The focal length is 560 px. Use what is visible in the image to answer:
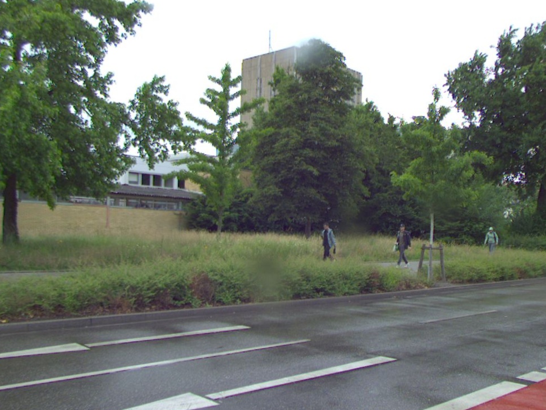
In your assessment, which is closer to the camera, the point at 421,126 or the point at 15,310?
the point at 15,310

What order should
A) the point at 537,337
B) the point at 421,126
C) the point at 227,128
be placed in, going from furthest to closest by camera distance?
1. the point at 227,128
2. the point at 421,126
3. the point at 537,337

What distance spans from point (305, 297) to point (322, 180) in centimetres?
1728

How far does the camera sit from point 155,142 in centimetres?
2293

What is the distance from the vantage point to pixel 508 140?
1757 inches

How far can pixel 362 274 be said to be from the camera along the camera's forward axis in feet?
46.6

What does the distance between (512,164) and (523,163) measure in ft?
14.6

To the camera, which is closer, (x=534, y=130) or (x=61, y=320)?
(x=61, y=320)

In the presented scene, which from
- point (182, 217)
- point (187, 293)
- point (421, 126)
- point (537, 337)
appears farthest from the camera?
point (182, 217)

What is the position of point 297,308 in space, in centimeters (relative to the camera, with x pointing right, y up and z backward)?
(53, -218, -1207)

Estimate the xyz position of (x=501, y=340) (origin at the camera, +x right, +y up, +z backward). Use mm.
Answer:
(3468, -1981, -8352)

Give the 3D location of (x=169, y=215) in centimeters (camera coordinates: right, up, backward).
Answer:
(-660, -66, -3539)

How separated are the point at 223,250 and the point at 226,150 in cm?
607

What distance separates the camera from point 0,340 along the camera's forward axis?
776 centimetres

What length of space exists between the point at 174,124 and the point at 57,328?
14003 mm

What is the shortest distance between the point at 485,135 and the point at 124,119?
3141 centimetres

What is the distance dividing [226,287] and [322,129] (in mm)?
18519

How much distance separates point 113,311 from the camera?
31.7ft

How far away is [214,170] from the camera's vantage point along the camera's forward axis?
24.2 metres

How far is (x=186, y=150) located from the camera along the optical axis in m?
25.4

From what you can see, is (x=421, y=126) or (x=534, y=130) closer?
(x=421, y=126)

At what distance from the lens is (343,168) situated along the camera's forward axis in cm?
2907

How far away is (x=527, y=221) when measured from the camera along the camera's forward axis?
149 feet
